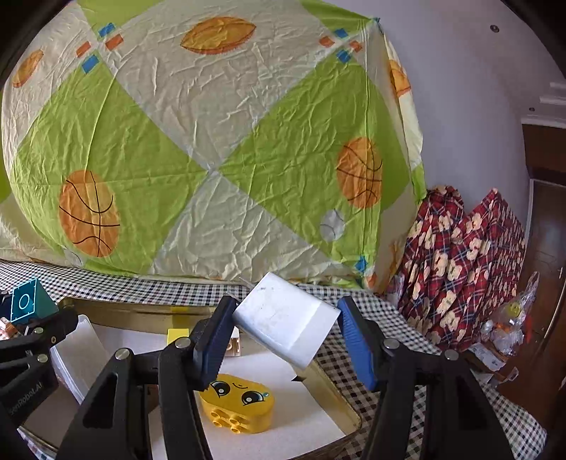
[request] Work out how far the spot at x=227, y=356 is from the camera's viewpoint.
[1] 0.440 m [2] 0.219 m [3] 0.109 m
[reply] 2
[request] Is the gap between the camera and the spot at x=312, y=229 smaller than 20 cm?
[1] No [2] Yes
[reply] 1
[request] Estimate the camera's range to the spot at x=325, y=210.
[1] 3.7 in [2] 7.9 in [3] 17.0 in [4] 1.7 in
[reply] 3
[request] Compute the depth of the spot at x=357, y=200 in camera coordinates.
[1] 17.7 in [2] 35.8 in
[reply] 1
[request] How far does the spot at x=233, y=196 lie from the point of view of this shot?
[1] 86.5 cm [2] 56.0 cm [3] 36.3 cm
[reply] 3
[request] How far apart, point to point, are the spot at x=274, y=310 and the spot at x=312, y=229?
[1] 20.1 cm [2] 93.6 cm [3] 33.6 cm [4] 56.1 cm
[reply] 3
